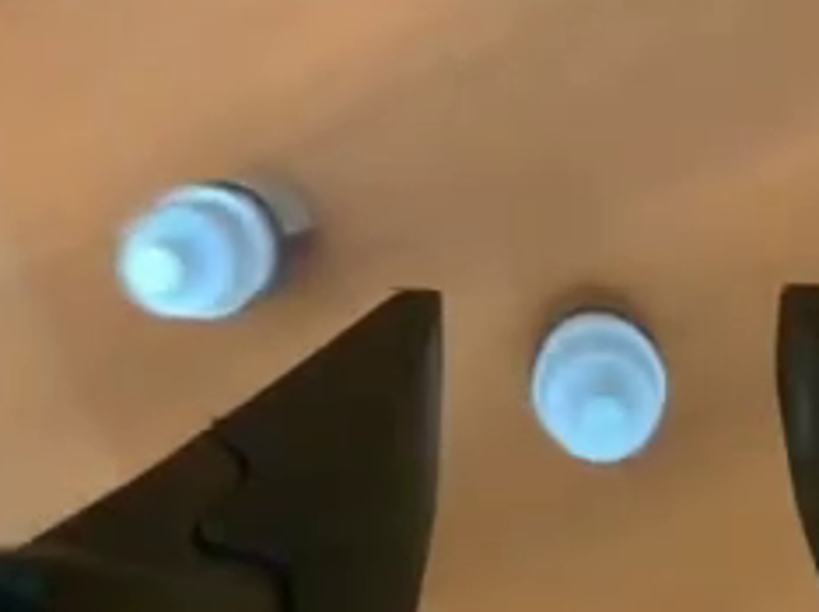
Query: Reading this photo left to right like a line of text, which comes first, the tiny white-capped food coloring bottle at (593,386) or the twin?
Result: the twin
Query: From the camera's viewpoint, should the tiny white-capped food coloring bottle at (593,386) be moved right or left to close the sideways gap to the twin?
Result: left
Query: Reading the photo as a north-up map, which of the tiny white-capped food coloring bottle at (593,386) or the twin would you reach first when walking in from its northern edge?
Result: the twin
Query: After mirroring the image top-to-bottom, which would appear higher, the tiny white-capped food coloring bottle at (593,386) or the twin?
Result: the tiny white-capped food coloring bottle
